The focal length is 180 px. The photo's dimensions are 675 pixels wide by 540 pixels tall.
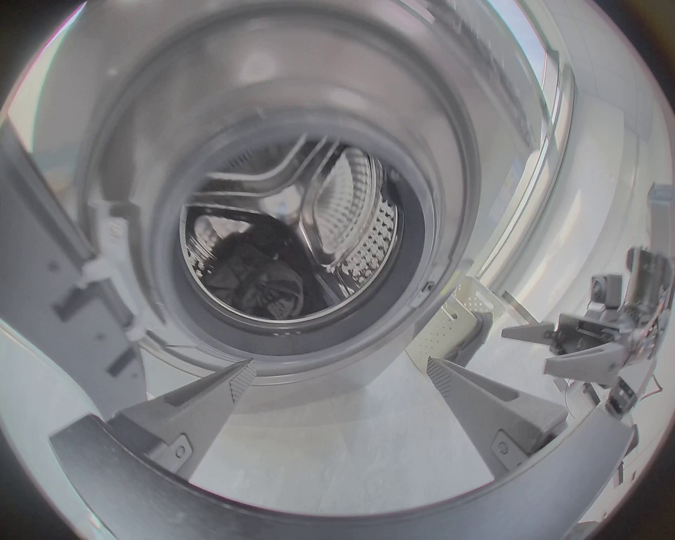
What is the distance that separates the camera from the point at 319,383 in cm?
36.5

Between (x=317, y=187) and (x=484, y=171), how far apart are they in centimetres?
34.0

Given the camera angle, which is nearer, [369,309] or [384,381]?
[369,309]

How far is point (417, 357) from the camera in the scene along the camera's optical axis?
26.91 inches

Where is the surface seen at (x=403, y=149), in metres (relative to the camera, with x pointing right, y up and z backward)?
(0.055, 0.100, -0.129)

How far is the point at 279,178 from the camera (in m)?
0.358

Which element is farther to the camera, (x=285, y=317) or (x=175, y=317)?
(x=285, y=317)

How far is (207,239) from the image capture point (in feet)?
1.264

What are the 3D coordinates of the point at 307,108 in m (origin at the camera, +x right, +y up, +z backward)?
(-0.019, 0.103, -0.091)

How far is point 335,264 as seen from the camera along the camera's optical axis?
0.565m

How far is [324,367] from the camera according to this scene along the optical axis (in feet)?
1.072

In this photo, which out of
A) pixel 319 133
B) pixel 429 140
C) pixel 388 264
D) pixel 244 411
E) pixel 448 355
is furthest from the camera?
pixel 448 355

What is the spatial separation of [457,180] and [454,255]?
0.125 metres

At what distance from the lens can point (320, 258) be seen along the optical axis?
545mm

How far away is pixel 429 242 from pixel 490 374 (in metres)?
1.094

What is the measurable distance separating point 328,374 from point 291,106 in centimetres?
41.5

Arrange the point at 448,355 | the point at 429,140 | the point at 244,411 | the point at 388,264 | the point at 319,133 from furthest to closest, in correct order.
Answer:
the point at 448,355, the point at 244,411, the point at 388,264, the point at 429,140, the point at 319,133

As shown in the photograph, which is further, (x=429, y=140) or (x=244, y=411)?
(x=244, y=411)

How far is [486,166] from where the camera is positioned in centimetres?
16.1

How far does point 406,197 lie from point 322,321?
0.835 ft

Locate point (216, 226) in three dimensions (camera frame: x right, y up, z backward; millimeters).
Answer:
(-291, 105, -384)

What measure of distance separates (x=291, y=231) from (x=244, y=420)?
0.531 meters

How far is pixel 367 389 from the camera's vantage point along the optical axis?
22.23 inches
